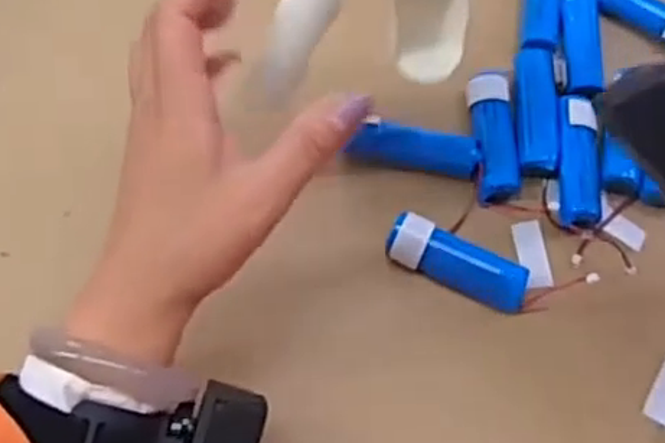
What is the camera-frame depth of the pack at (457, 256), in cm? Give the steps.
Edge pixels: (388, 233), (526, 296)
Real size parallel to the image plane ≈ 7.7 cm
Size in pixels = sqrt((526 - 388)^2 + (296 - 233)^2) = 152 px
Focal length ≈ 850 px
Distance from the camera = focal length * real size / size in pixels = 850 * 7.7 / 152 = 43.1 cm
